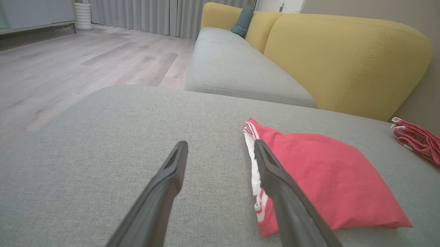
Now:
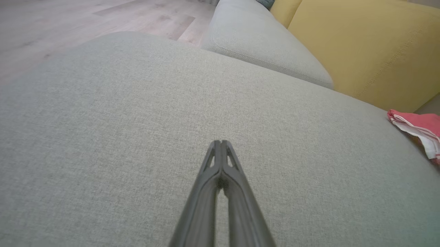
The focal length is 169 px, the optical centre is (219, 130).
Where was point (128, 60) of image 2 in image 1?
[117, 118]
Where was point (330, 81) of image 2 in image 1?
[310, 97]
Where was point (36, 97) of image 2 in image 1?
[33, 172]
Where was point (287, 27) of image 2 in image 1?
[263, 52]
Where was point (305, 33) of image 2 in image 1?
[280, 55]
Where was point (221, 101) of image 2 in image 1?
[207, 144]
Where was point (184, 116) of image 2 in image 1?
hidden
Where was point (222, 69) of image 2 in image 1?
[205, 110]
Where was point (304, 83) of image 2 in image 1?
[283, 108]
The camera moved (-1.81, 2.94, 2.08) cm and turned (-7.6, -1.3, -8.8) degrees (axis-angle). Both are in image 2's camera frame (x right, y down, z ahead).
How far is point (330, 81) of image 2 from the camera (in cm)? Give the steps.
Match in image 1: (310, 97)
Lens distortion: small
Corrected for the turn = (310, 97) rotated by (7.6, 1.3, 8.8) degrees = (324, 88)
Parallax in y = 88 − 81 = 7 px, too small to triangulate
Estimated depth ≈ 68.3 cm
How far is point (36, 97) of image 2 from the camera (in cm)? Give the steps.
Match in image 1: (33, 172)
Lens distortion: too large to triangulate
Estimated depth ≈ 19.0 cm
